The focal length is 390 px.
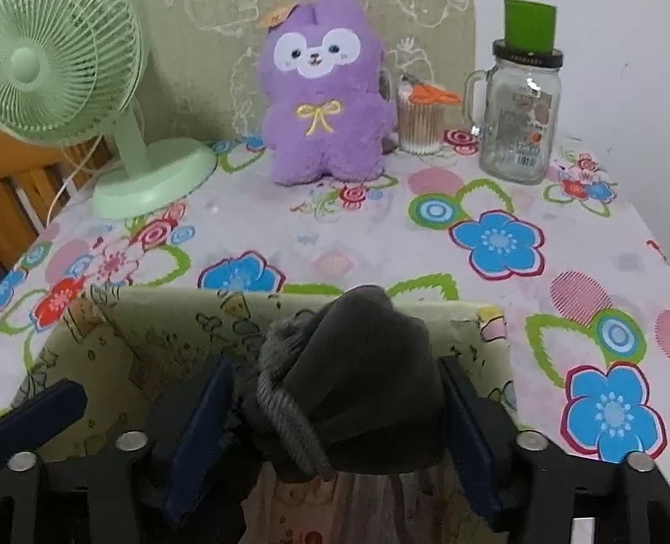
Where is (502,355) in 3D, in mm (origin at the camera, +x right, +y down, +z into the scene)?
(58, 29, 127)

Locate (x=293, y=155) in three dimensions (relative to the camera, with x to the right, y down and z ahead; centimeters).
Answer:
(-4.2, -11.8, 38.7)

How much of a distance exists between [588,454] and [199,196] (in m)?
0.431

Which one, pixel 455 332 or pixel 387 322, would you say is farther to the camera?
pixel 455 332

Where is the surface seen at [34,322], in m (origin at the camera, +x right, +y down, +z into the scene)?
(-0.290, 0.051, 0.299)

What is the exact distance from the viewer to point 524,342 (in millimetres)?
240

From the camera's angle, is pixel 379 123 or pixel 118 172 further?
pixel 118 172

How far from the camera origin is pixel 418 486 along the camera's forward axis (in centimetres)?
16.3

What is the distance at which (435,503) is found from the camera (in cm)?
15.5

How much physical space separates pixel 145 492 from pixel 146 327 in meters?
0.126

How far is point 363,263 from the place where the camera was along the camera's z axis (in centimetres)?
31.4

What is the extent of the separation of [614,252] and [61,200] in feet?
2.745

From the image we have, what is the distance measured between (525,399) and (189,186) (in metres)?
0.400

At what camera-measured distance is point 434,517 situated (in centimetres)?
15.0

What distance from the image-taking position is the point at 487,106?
35.3cm

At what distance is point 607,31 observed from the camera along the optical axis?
1.161ft

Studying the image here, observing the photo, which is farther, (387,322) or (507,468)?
(387,322)

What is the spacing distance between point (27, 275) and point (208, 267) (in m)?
0.245

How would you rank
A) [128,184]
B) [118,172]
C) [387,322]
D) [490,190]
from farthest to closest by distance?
[118,172], [128,184], [490,190], [387,322]

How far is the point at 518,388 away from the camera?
0.711 feet

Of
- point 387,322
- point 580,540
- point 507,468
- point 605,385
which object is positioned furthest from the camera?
point 605,385

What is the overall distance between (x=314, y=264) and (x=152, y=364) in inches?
6.25

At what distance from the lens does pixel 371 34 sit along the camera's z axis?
0.373m
